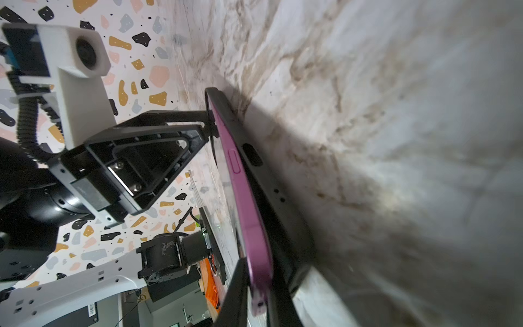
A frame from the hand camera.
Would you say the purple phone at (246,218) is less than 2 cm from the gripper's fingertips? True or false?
false
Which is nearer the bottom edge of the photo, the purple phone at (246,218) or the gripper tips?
the gripper tips
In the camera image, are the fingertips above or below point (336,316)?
above
